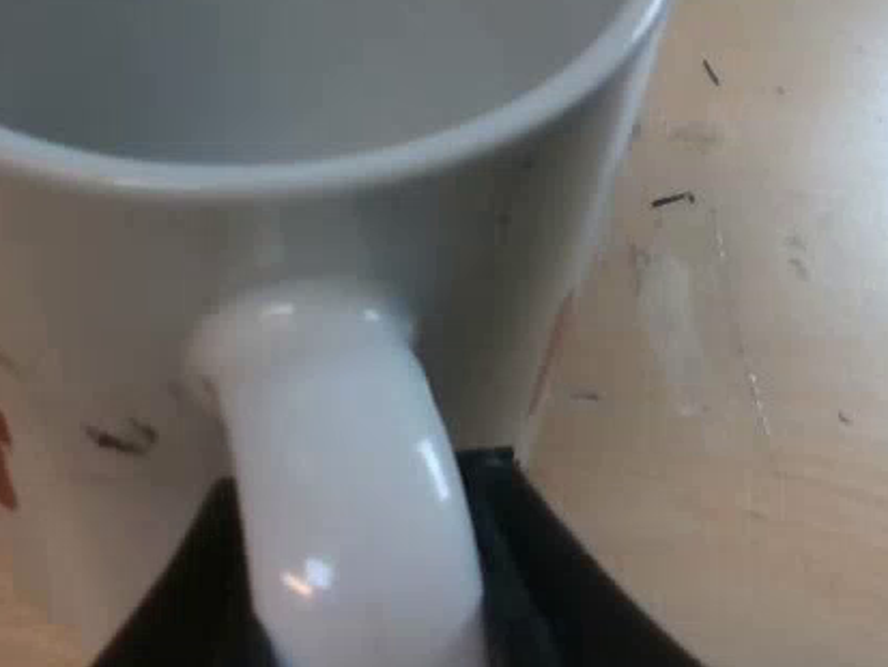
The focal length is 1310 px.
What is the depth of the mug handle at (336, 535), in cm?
9.3
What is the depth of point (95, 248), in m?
0.108
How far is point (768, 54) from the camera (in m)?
0.303
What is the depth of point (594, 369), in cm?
25.5
